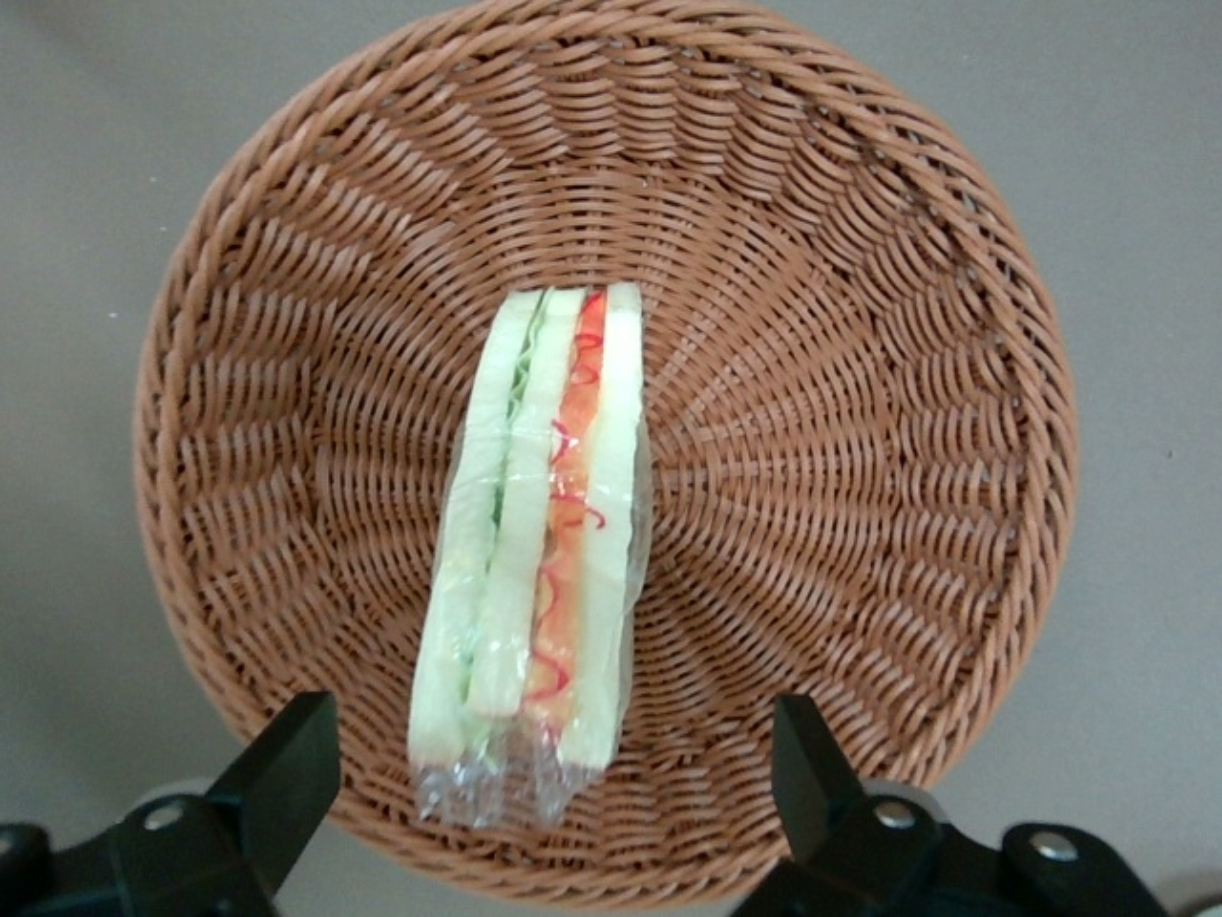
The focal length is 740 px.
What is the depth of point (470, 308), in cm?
26.1
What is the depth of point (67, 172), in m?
0.269
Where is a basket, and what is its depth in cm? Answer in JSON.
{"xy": [860, 396], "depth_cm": 26.4}
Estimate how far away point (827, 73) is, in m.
0.207
